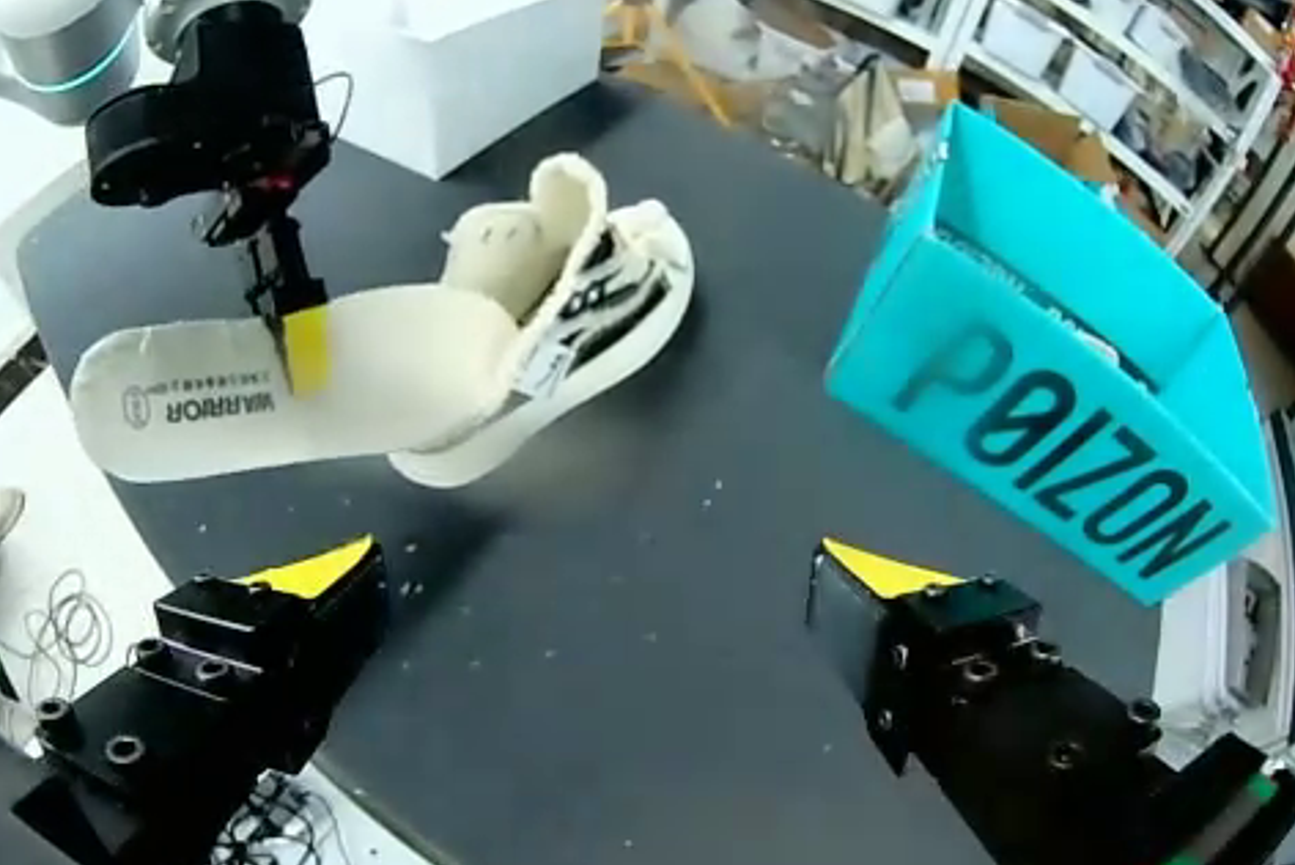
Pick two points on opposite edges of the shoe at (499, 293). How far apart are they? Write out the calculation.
True span ≈ 13.0 cm
Endpoints: (455, 227), (575, 404)
Apparent span = √((575 - 455)² + (404 - 227)²) = 214 px
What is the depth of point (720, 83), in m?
2.193
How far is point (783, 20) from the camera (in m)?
2.086
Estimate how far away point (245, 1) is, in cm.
20.4
